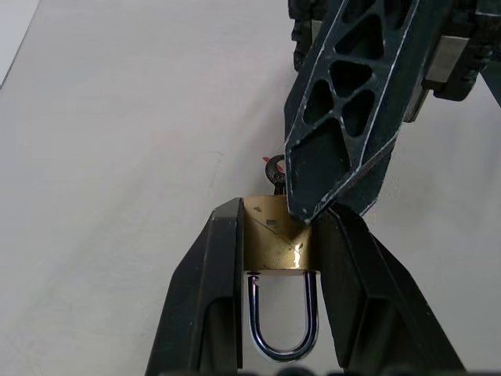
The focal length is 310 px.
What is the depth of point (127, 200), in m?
0.193
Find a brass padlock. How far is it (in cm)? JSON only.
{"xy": [270, 235], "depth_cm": 8.9}
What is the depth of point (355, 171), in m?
0.068
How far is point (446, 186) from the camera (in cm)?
19.1
